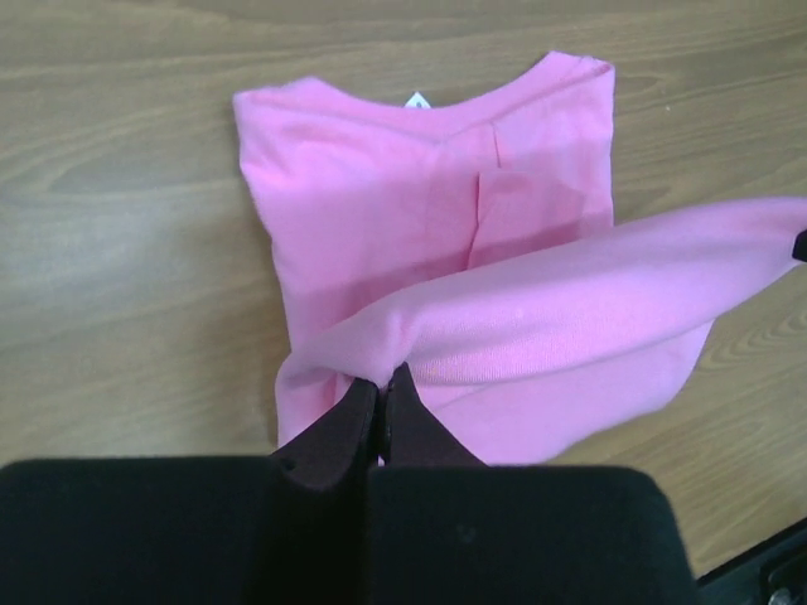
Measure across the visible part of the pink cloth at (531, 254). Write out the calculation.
Real size ≈ 22.2 cm
Endpoints: (513, 83), (553, 455)
Apparent size = √((553 − 513)² + (455 − 83)²) = 374 px
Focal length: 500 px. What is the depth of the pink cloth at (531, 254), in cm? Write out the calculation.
Depth = focal length × real size ÷ apparent size = 500 × 22.2 ÷ 374 = 29.7 cm
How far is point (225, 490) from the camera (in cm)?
3.2
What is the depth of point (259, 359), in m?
0.263
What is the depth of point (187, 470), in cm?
3.3
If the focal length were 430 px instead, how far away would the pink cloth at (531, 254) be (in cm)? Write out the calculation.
Depth = focal length × real size ÷ apparent size = 430 × 22.2 ÷ 374 = 25.5 cm
